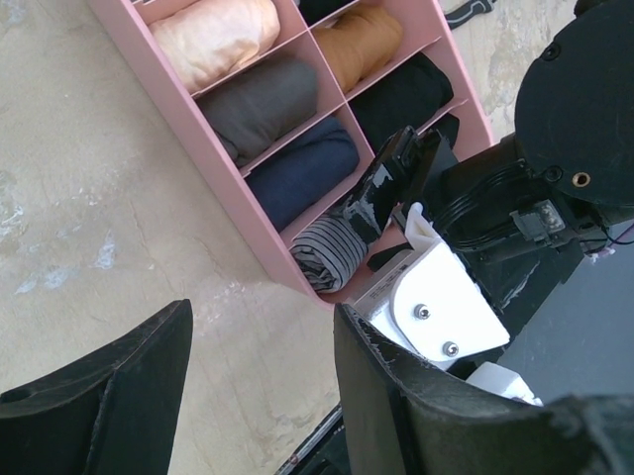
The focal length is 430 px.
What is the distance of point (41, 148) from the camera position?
0.28 metres

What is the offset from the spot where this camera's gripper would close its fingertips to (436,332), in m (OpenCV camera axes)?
(0.065, 0.012, 0.020)

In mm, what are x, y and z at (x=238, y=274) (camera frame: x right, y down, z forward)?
(-68, 32, 361)

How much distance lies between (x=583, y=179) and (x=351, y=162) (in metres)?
0.20

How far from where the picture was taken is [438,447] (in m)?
0.05

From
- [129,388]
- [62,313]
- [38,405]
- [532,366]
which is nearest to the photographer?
[38,405]

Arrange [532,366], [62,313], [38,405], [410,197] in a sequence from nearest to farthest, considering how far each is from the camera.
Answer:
[38,405] < [410,197] < [62,313] < [532,366]

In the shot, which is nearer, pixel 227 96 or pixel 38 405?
pixel 38 405

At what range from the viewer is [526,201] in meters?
0.20

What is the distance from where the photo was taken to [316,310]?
406 millimetres

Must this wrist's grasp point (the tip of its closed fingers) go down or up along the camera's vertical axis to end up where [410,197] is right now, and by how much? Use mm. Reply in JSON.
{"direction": "up", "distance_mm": 45}

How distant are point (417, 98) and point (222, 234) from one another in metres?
0.20

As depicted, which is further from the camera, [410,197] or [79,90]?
[79,90]

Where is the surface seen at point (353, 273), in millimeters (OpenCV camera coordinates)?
(26, 27, 325)

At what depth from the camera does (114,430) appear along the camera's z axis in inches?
3.00

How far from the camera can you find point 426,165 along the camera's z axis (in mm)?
239

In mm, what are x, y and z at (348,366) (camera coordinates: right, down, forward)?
(8, 34, 115)

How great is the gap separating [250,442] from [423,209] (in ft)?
0.91

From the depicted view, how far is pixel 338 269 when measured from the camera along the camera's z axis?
313 mm

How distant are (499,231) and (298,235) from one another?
15.0 centimetres

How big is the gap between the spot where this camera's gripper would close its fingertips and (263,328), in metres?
0.24

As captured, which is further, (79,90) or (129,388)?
(79,90)

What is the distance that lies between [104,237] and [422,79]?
29.0 centimetres

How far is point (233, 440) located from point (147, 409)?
303 mm

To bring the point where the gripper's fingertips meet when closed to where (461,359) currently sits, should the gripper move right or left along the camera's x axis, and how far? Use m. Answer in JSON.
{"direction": "right", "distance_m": 0.076}

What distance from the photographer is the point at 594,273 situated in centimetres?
65.8

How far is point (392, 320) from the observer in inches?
6.53
